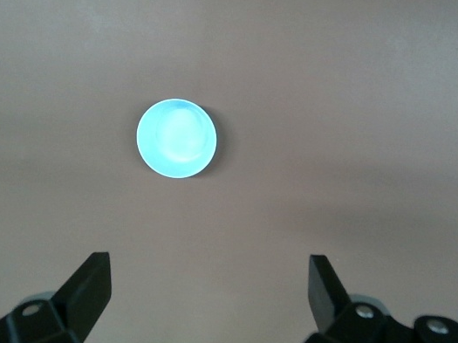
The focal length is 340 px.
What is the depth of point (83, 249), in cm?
58.6
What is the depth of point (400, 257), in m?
0.562
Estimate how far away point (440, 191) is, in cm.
54.2
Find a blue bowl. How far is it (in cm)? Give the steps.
Position in the image: (175, 133)
Opposite edges: (137, 138), (215, 138)
Apparent size = 215 - 137 = 78 px
Actual size: about 11.9 cm
Distance from the camera = focal length * actual size / apparent size = 340 * 11.9 / 78 = 51.9 cm
